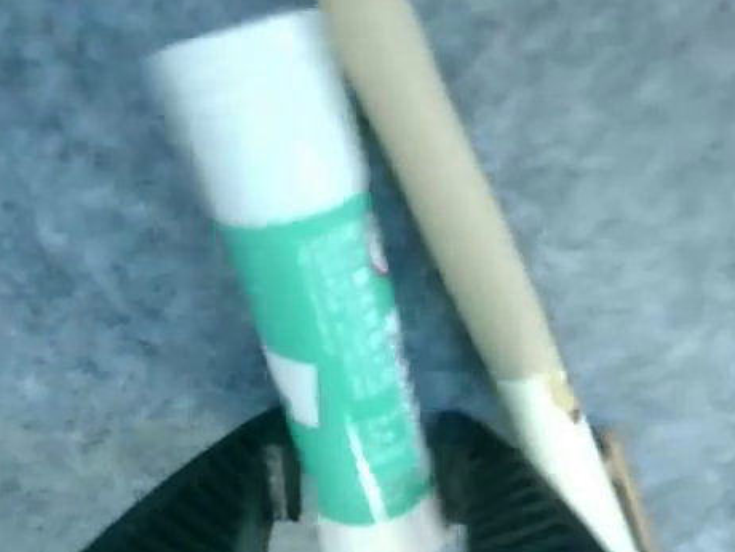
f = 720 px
Input: the camera and the glue stick at pixel (312,263) more than 180mm apart? True or false?
Output: false
Input: Measure the straight-line distance from the point at (699,284) to the glue stick at pixel (312,263). Answer in millimeters.
Output: 61
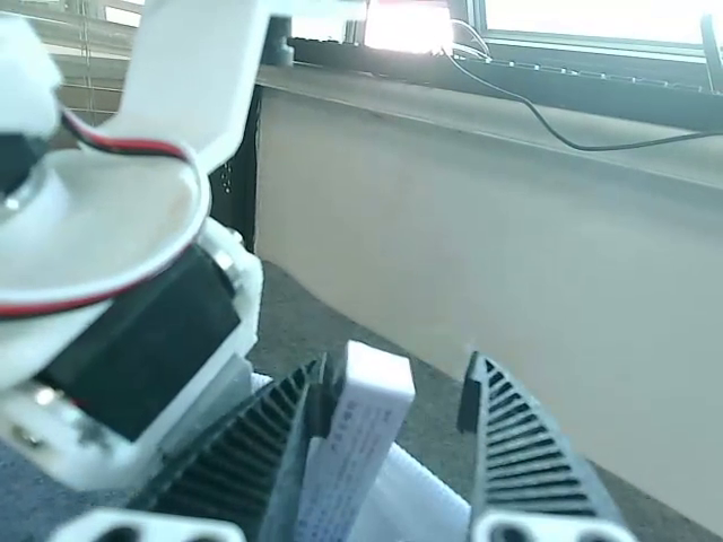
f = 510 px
Input: the camera and the white eraser at pixel (362,453) more than 59mm apart? True or false?
Output: true
Input: Measure the straight-line distance from the white eraser at pixel (362,453) to the point at (451,401). Answer in millimeters.
Output: 378
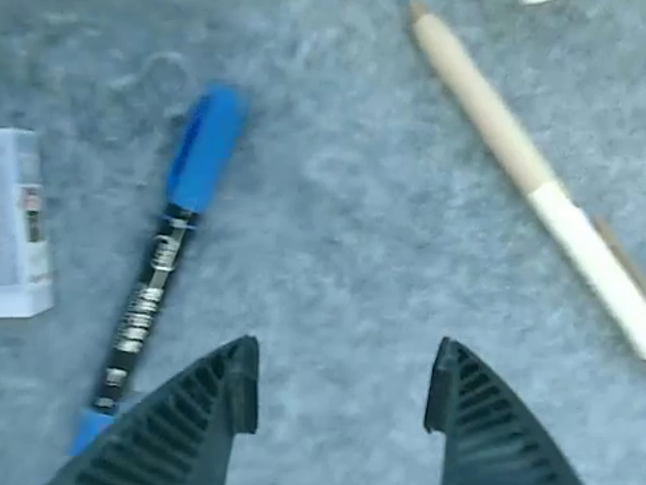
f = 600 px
Input: the camera and the point at (174,267) more than 100mm apart? True or false?
Output: true
Input: Measure the straight-line distance from the beige pen at pixel (541,210) to the point at (195,270). Answer in millimeters.
Output: 113
